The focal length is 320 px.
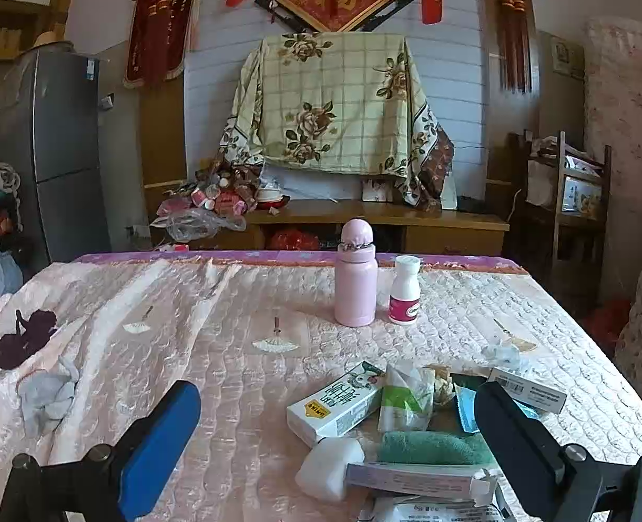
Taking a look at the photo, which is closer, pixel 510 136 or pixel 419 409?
pixel 419 409

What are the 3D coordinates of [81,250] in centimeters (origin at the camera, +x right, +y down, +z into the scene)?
(-136.0, -9.7, 146.4)

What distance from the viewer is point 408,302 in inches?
19.62

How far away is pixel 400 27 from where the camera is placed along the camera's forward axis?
1409 millimetres

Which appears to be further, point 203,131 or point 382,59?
point 203,131

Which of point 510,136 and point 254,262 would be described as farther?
point 510,136

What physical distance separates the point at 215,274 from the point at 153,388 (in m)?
0.380

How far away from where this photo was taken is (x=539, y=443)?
0.191ft

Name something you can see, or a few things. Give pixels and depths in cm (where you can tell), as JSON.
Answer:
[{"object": "grey rag", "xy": [46, 396]}, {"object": "dark sock", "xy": [22, 338]}, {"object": "green cloth", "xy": [432, 449], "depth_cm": 23.7}, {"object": "long tube box", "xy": [409, 478], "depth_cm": 19.7}, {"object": "pink quilted table", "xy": [209, 330], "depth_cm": 50.5}, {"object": "white-green packet", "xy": [405, 396], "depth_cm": 30.3}]

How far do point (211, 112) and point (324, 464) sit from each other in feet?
6.122

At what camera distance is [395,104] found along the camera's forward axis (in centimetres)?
144.3

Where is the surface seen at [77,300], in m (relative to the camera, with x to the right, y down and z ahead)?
(-0.595, 0.079, 0.617)

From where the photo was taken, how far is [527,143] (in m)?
1.430

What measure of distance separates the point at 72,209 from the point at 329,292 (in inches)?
63.72

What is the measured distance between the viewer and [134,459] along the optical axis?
0.195ft

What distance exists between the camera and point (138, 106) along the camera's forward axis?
1.654 m

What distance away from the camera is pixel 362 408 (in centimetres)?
30.9

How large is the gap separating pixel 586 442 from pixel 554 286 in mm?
1286
